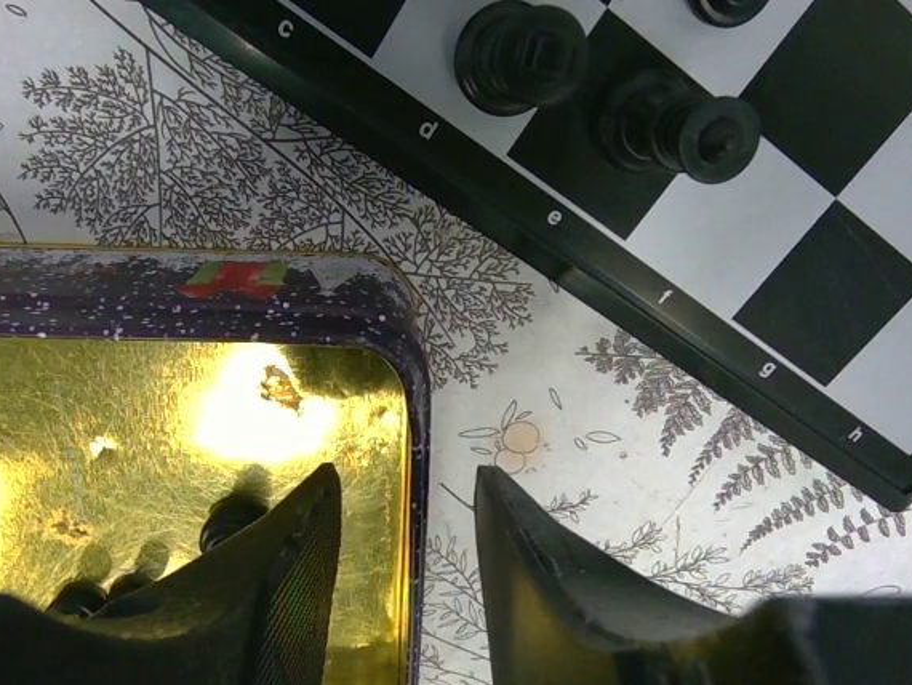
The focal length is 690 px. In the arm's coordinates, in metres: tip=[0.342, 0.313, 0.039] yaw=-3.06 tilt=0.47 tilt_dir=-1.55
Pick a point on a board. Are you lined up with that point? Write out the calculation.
Board: pixel (856, 280)
Where the gripper would land: (406, 416)
Offset right in the picture: about 0.099 m
Offset up in the picture: about 0.037 m
Picture right, in the arm's axes = (cos(yaw), sin(yaw)) = (cos(-3.06), sin(-3.06)) = (-0.997, -0.082)
Picture up, in the arm's axes = (-sin(yaw), cos(yaw)) = (0.082, -0.997)
Move = offset right * picture right + offset up * picture up = 0.099 * (-0.997, -0.082) + 0.037 * (0.082, -0.997) = (-0.096, -0.045) m
New position = tip + move = (0.342, 0.313) + (-0.096, -0.045) = (0.246, 0.268) m
Distance to move = sqrt((-0.096)^2 + (-0.045)^2) = 0.106 m
Lined up (within 0.02 m)? 0.106 >= 0.02, so no
